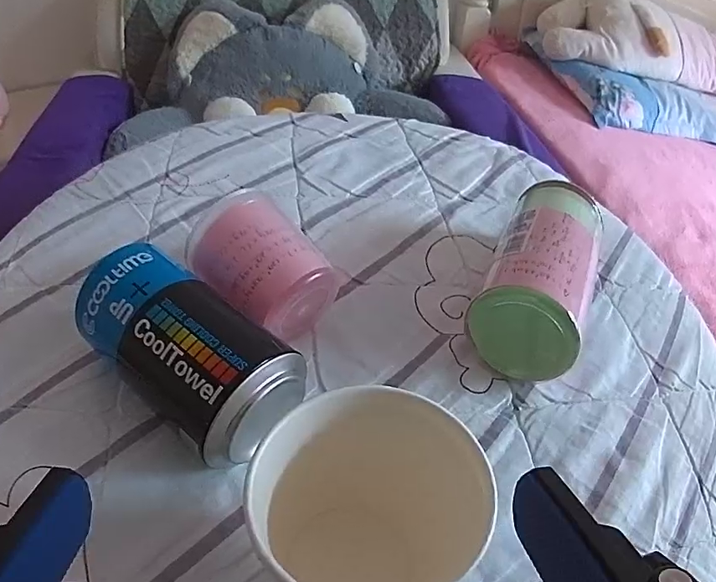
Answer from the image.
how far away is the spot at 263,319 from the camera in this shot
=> I'd say 25.9 centimeters.
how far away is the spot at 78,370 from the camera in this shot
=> I'd say 25.4 centimeters.
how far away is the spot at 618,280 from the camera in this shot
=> I'd say 36.5 centimeters.
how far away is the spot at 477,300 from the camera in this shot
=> I'd say 26.9 centimeters.
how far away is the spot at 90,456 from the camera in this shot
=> I'd say 21.9 centimeters.
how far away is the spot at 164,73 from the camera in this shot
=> I'd say 91.6 centimeters.
